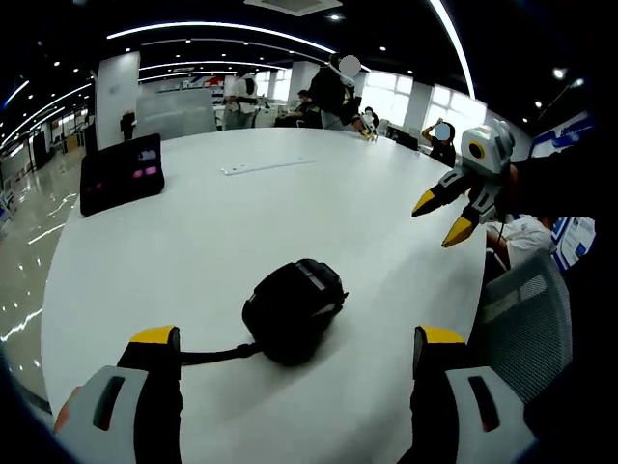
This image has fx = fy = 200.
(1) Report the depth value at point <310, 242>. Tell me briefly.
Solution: Roughly 32.0 centimetres from the viewpoint.
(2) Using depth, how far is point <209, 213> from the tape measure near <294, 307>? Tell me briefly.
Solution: About 27.7 centimetres.
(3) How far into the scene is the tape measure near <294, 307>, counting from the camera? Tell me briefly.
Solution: Somewhere near 13.1 centimetres.
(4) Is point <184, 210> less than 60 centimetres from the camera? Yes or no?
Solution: yes
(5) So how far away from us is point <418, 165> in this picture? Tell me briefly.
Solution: Looks like 102.8 centimetres.
